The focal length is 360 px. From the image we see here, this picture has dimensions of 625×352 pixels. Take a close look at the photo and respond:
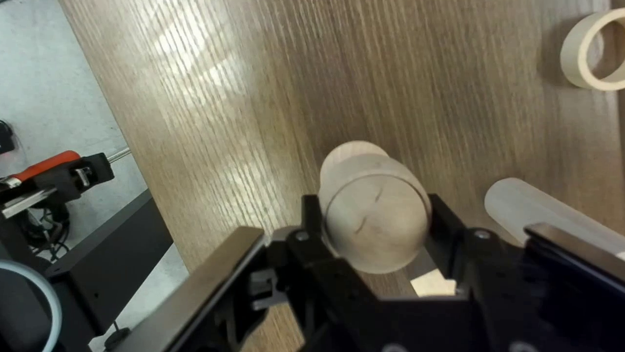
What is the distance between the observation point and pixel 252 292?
113mm

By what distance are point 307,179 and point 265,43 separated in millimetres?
84

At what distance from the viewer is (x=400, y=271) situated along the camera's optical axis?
250mm

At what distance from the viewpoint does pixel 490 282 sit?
0.089 metres

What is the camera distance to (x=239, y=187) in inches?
9.07

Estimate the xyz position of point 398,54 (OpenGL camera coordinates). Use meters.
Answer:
(0.048, 0.071, -0.205)

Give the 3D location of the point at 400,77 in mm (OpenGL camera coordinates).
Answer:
(50, 58, -209)

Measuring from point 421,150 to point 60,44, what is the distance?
947 millimetres

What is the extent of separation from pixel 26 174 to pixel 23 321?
0.101 m

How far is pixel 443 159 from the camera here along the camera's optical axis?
224mm

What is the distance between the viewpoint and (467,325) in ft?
0.281

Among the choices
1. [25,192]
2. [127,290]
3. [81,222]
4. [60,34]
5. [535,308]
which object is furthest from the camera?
[81,222]

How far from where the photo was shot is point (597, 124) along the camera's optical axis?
21.6 centimetres

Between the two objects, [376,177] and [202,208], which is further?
[202,208]

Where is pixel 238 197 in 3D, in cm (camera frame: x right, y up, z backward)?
(-4.9, -1.3, -23.2)

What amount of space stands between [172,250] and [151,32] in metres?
0.900

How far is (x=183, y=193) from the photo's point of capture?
0.232m

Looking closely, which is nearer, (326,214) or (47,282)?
(326,214)

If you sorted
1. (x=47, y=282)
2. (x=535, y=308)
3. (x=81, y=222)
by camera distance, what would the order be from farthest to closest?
(x=81, y=222) > (x=47, y=282) > (x=535, y=308)

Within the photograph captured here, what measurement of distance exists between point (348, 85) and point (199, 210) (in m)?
0.125

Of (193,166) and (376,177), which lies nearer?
(376,177)

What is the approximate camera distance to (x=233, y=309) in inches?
4.03

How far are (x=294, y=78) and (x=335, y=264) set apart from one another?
138 millimetres
